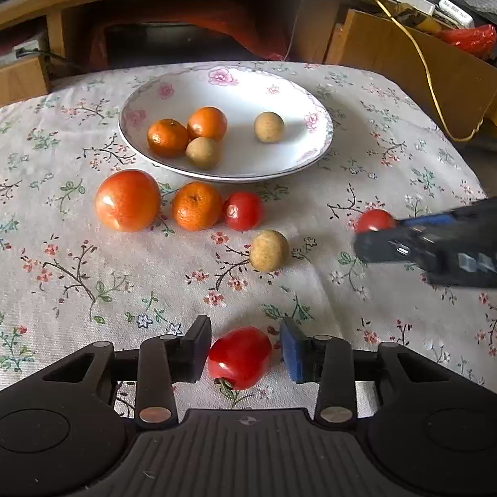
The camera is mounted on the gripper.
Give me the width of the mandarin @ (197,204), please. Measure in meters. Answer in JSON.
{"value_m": 0.033}
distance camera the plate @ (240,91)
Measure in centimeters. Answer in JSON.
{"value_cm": 28.9}
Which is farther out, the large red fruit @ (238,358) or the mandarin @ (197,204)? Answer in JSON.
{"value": "mandarin"}
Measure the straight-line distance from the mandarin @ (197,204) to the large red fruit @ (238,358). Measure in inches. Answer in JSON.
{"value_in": 3.9}
